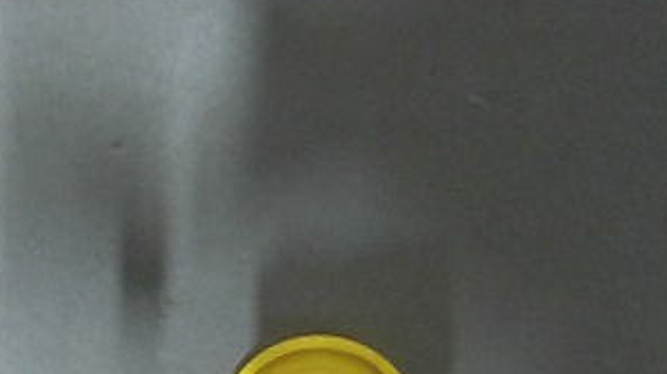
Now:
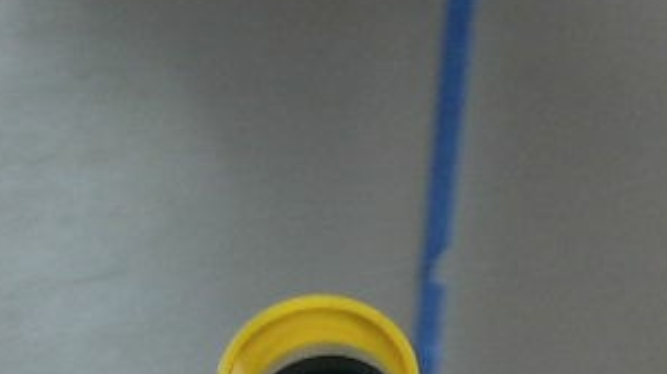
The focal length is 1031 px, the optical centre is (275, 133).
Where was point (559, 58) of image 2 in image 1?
out of view
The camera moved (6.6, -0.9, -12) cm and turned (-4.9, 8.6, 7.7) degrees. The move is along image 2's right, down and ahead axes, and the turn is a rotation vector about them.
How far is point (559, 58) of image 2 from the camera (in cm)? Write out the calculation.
Match in image 1: out of view, so can't triangulate
Estimated depth ≈ 34.6 cm
